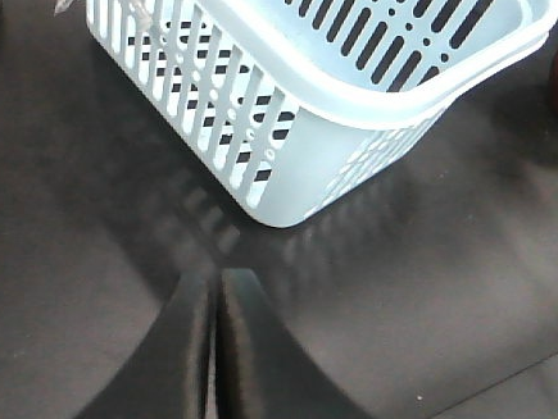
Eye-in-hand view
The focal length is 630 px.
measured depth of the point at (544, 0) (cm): 35.4
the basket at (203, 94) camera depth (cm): 34.7
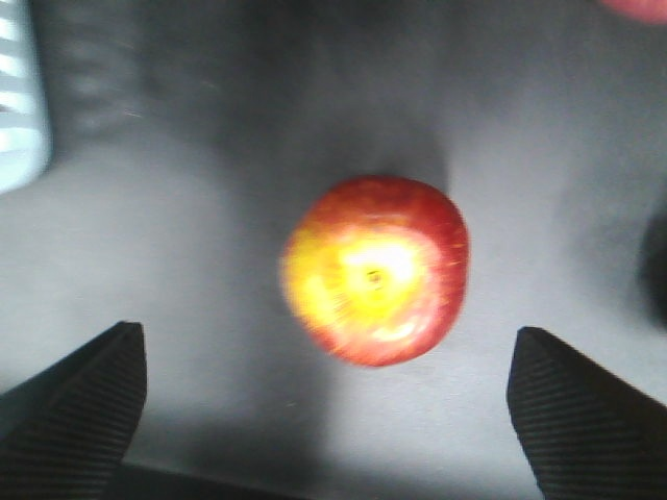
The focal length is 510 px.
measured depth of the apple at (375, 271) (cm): 17.9
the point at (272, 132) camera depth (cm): 25.0
